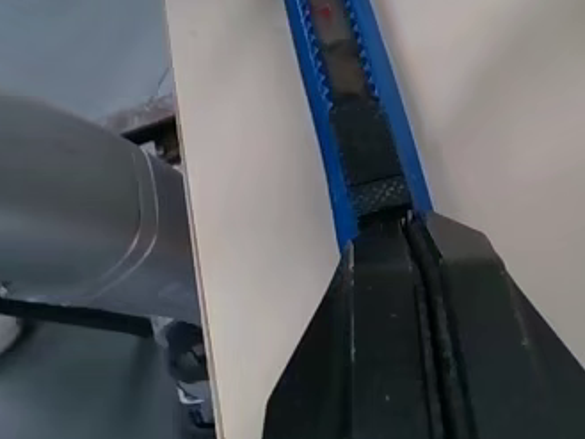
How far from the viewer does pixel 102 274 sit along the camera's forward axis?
1.227ft

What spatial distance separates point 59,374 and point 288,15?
0.853 meters

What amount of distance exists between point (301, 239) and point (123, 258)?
271mm

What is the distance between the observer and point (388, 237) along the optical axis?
0.291 ft

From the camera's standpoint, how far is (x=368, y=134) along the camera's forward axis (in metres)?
0.108

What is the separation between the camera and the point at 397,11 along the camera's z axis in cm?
13.8

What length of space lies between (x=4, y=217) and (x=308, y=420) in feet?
0.947

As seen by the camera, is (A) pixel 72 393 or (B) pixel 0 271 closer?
(B) pixel 0 271

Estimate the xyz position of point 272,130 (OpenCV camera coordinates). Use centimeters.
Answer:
(-0.4, -1.7, 12.9)

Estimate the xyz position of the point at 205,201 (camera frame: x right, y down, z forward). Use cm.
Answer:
(-1.5, -0.3, 12.6)

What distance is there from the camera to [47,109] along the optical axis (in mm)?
351

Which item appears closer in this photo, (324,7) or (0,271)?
(324,7)

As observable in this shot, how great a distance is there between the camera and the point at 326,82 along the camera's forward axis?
11.8 cm

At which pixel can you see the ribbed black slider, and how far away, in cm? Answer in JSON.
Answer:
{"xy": [381, 191], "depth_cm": 10.1}

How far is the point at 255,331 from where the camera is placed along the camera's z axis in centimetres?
11.5

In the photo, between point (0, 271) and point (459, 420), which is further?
point (0, 271)

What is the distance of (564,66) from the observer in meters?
0.124
